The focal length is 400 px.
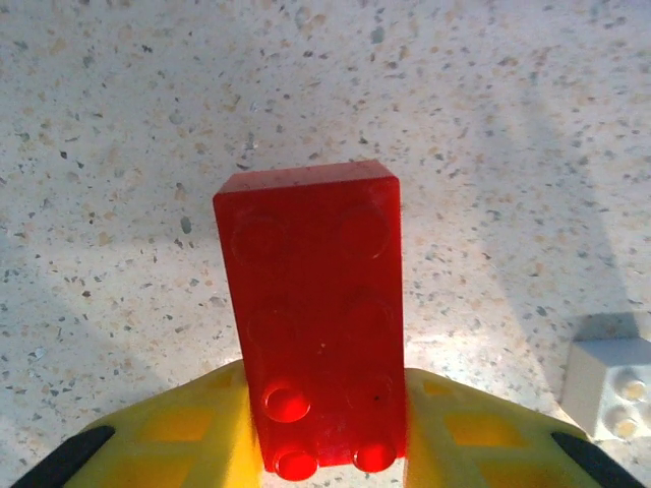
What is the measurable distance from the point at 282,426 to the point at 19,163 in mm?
111

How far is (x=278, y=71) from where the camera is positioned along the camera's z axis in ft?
0.398

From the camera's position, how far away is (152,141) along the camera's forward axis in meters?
0.122

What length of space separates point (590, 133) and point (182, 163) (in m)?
0.139

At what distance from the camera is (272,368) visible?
0.252ft

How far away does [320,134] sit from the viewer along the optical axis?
0.127 metres

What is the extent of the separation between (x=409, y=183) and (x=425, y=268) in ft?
0.104

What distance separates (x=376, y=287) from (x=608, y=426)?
134mm

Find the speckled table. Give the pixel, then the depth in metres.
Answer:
(122, 122), 0.120 metres

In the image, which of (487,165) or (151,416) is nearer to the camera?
(151,416)

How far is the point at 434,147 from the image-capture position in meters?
0.133

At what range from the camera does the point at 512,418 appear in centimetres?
6.6

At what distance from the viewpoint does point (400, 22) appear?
12.2 centimetres

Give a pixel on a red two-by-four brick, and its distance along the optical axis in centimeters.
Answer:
[313, 314], 7.4 centimeters

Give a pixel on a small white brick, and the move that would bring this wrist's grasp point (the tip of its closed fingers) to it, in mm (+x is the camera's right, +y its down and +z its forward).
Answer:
[613, 381], offset (104, 16, 50)

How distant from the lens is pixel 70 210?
12.4 centimetres

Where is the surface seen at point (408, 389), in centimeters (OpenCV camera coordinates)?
(1.6, 2.8, 7.7)

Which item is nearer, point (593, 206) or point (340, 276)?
point (340, 276)

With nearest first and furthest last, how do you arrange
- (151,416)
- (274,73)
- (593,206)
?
(151,416) < (274,73) < (593,206)

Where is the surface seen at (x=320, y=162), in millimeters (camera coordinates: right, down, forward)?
(-1, -27, 129)
